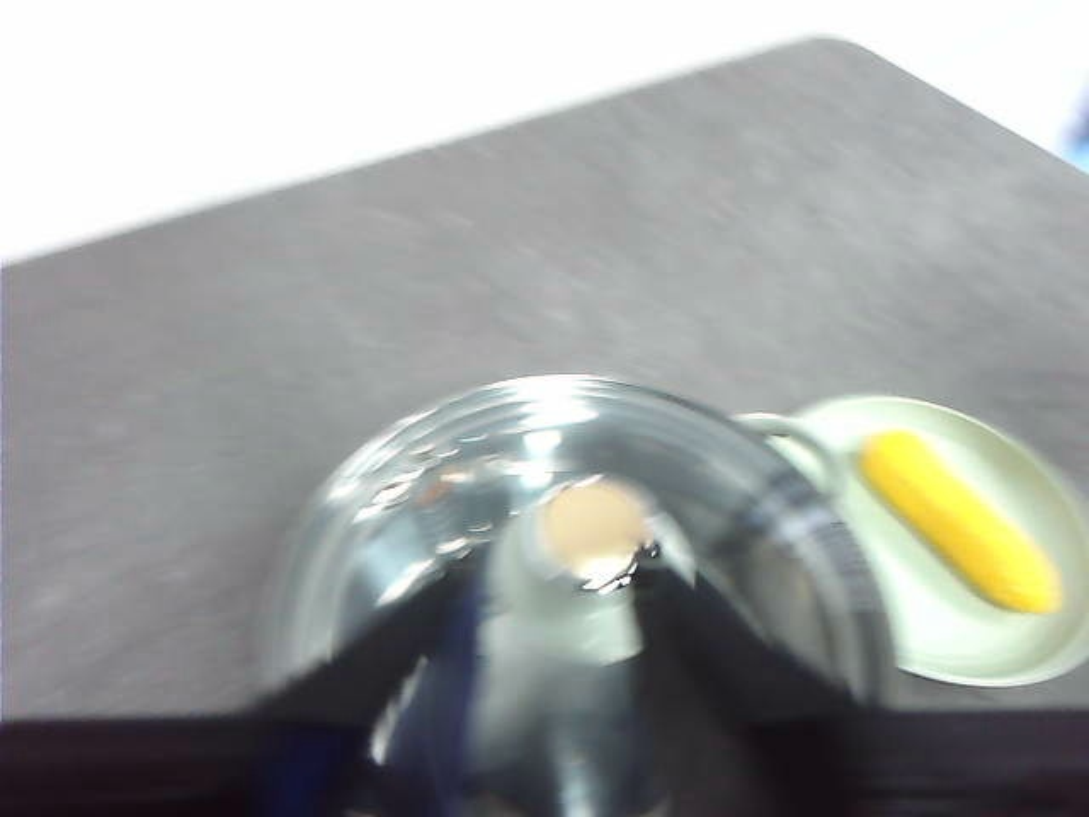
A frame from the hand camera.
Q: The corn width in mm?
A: About 40 millimetres.
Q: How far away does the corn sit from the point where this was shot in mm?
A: About 442 millimetres.
